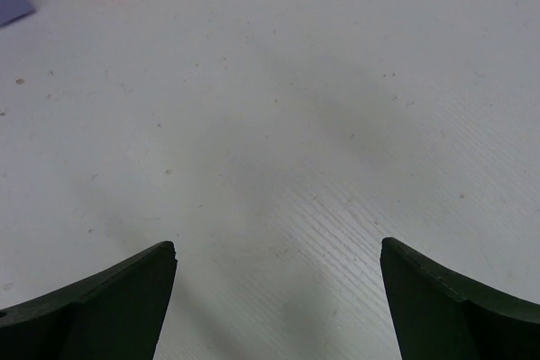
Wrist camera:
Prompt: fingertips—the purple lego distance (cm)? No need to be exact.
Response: 27 cm

